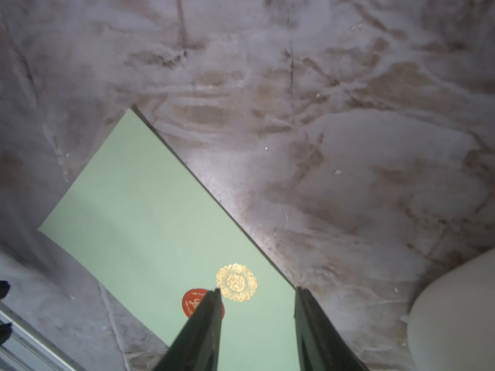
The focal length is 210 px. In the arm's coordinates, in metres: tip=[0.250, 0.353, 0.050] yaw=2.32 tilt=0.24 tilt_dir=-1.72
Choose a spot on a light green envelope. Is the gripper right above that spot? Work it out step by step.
Light green envelope: at (136, 220)
Where the gripper would land: (268, 254)
Error right in the image ≈ -0.083 m
Error up in the image ≈ 0.015 m
Image right, in the arm's axes = (cos(yaw), sin(yaw)) = (cos(2.32), sin(2.32)) = (-0.681, 0.732)
Image up, in the arm's axes = (-sin(yaw), cos(yaw)) = (-0.732, -0.681)
Move = error right × image right + error up × image up = -0.083 × (-0.681, 0.732) + 0.015 × (-0.732, -0.681) = (0.046, -0.071) m
Goal = tip + move = (0.250, 0.353) + (0.046, -0.071) = (0.296, 0.282) m
Length of the move = √(0.046² + (-0.071)²) = 0.085 m
Lined up (within 0.02 m)? 0.085 ≥ 0.02, so no
